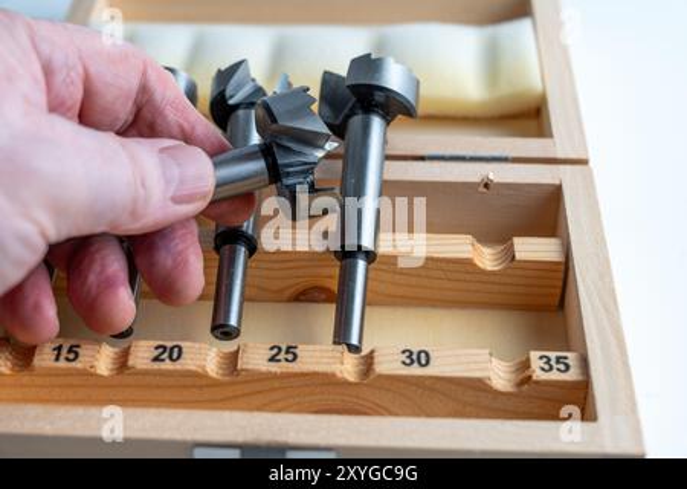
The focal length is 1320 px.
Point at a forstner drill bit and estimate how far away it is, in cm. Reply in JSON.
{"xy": [362, 170], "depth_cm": 38.6}
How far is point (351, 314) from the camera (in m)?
0.370
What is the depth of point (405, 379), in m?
0.362
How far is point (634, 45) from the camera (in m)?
0.496
